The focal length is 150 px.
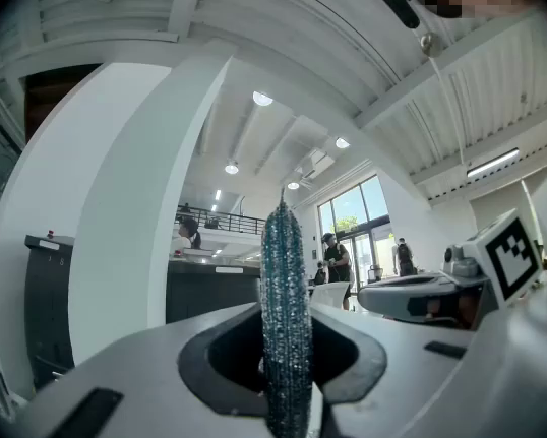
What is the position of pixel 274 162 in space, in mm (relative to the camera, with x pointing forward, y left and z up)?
(6239, -15, 2410)

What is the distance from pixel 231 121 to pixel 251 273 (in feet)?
17.17

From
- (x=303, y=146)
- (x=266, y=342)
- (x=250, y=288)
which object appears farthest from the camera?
(x=303, y=146)

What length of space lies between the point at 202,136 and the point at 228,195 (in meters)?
2.67

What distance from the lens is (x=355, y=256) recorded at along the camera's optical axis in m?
5.39

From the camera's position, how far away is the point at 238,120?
441.1cm

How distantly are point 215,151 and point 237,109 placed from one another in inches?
85.97

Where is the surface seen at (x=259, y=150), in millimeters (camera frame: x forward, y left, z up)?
(5707, 544, 2675)

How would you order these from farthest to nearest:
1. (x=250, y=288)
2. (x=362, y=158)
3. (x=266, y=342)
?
1. (x=362, y=158)
2. (x=250, y=288)
3. (x=266, y=342)

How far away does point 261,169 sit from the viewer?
656.3cm

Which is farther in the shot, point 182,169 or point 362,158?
point 362,158

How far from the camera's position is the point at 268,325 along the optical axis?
66 mm

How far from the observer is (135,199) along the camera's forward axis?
1.017ft

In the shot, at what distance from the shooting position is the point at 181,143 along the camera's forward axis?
0.41 metres

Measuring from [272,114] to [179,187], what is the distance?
4.82 metres

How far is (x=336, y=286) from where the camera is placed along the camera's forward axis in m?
1.17

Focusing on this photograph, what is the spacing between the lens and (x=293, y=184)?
277.39 inches

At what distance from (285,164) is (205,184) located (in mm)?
3435

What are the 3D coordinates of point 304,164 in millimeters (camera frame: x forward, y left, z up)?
(6170, -1296, 2324)

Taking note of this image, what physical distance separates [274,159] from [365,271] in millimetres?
5667

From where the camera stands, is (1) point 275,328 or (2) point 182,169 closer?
(1) point 275,328

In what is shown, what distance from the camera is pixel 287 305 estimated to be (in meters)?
0.07

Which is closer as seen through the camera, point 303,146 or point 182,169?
point 182,169
